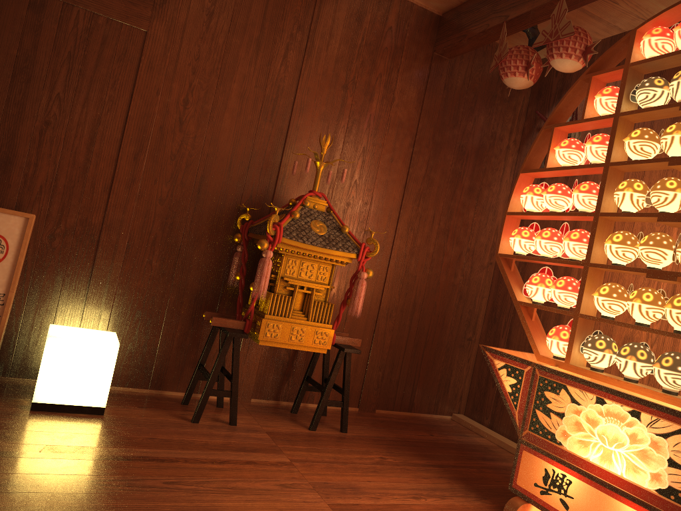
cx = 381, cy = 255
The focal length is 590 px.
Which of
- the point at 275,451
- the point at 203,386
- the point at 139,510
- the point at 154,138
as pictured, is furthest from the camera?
the point at 203,386

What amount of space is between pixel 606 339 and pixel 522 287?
621mm

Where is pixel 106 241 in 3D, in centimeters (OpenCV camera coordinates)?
(-136, -7, 290)

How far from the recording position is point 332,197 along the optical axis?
11.3ft

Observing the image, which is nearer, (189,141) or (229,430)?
(229,430)

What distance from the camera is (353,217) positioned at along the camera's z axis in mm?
3524

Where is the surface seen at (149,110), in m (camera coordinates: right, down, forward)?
(-1.16, -0.73, 2.95)

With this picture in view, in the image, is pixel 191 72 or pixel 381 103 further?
pixel 381 103

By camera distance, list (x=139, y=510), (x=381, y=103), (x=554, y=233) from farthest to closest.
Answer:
(x=381, y=103) > (x=554, y=233) > (x=139, y=510)

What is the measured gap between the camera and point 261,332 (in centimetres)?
280

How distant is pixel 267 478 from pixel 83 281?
4.61 feet

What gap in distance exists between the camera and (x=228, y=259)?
10.5 feet

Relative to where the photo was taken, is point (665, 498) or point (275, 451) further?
point (275, 451)

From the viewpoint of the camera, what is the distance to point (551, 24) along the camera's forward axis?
2.58 metres

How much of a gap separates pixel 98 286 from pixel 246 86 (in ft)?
4.22

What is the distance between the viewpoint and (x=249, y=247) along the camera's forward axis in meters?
3.24

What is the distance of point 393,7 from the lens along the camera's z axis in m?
3.55

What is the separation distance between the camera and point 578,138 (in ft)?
11.7

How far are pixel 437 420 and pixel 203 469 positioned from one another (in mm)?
1927

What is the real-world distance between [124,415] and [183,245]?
0.90 meters

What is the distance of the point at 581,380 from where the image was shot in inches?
89.1

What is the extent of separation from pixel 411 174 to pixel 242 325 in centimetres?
146

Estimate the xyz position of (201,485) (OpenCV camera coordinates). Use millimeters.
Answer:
(-630, 803, 2053)
